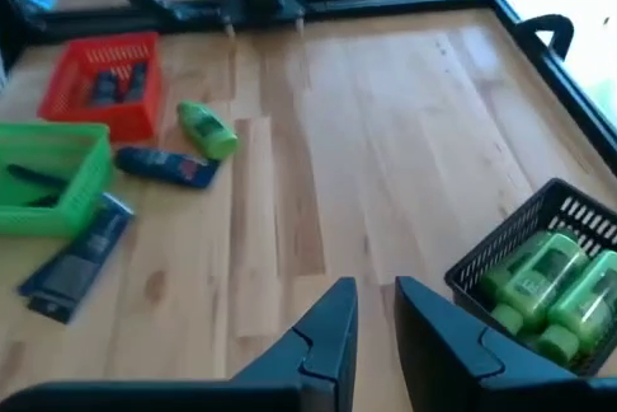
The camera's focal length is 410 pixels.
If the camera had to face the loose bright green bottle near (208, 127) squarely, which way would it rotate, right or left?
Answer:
left
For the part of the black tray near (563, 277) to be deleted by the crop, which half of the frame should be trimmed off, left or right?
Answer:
right
